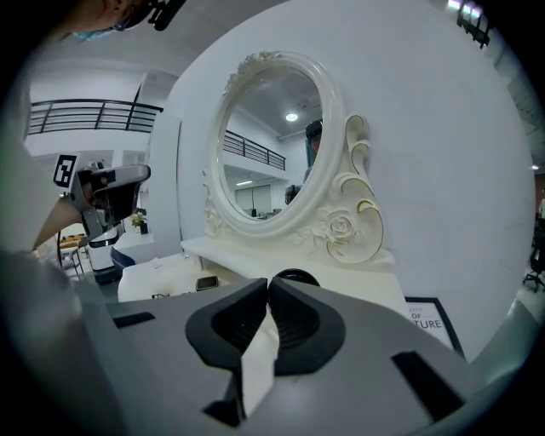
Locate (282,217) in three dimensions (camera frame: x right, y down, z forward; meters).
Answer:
(0.022, 0.006, 0.319)

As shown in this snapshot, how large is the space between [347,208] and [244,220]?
30.7cm

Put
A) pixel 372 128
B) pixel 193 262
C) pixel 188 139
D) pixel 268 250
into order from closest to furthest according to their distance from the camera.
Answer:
pixel 372 128 → pixel 268 250 → pixel 193 262 → pixel 188 139

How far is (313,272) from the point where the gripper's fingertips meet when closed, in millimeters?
195

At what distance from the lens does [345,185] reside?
23.1 cm

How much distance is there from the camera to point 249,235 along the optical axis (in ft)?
1.30

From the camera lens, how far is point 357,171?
220mm

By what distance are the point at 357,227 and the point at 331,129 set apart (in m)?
0.21

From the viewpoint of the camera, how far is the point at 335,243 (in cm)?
24.7

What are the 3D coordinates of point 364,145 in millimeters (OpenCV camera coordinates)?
(174, -134, 196)

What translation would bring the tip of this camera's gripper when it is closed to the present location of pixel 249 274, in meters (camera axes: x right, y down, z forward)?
(-0.044, 0.076, 0.156)

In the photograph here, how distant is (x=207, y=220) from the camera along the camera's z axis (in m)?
0.54

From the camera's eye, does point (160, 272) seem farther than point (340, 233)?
Yes

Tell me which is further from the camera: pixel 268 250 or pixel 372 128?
pixel 268 250

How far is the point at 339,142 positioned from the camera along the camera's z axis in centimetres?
22.3

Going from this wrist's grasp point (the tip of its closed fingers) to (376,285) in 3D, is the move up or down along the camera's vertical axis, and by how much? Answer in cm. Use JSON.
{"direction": "down", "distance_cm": 7.3}

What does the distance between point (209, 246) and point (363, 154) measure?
545mm

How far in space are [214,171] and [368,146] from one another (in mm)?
538

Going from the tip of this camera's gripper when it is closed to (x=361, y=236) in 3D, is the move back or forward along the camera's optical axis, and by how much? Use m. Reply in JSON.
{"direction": "forward", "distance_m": 0.119}

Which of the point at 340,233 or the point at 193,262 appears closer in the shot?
the point at 340,233

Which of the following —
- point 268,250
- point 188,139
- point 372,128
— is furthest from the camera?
point 188,139

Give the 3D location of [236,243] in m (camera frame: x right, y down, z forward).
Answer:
(-0.139, 0.105, 0.466)

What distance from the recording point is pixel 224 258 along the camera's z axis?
34.6cm

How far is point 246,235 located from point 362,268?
0.33 m

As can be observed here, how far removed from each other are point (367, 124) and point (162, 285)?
63.3 centimetres

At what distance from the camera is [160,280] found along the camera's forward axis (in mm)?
336

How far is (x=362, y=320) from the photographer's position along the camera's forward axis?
0.133ft
